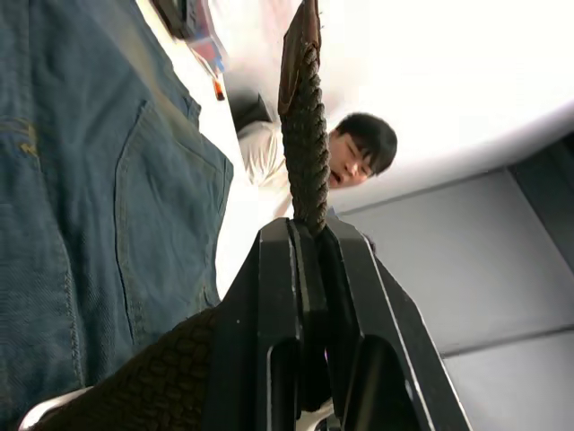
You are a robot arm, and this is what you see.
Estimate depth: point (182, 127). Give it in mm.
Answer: 349 millimeters
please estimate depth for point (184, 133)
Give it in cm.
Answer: 35.1 centimeters
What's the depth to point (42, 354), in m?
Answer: 0.152 meters
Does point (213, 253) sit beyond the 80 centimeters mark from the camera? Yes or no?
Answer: No
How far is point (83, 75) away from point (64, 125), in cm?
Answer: 4.3 centimeters
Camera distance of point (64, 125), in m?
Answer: 0.209 meters
